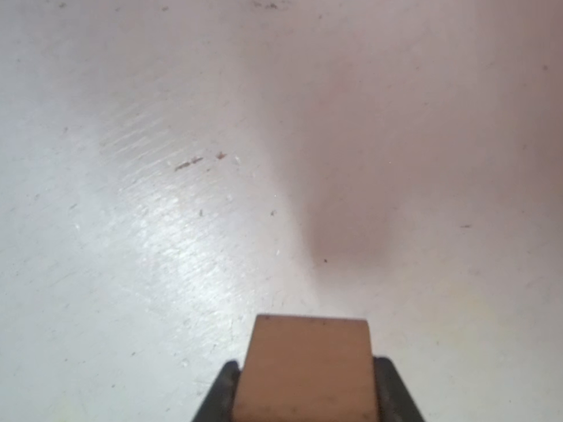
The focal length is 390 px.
By my estimate, the surface at column 521, row 82 is 11.5 cm from the camera.
The white table at column 15, row 116 has a depth from the camera of 12.7 cm.
The additional distance from the camera to the surface at column 430, row 338, beyond the surface at column 103, row 41, is 3.2 cm.
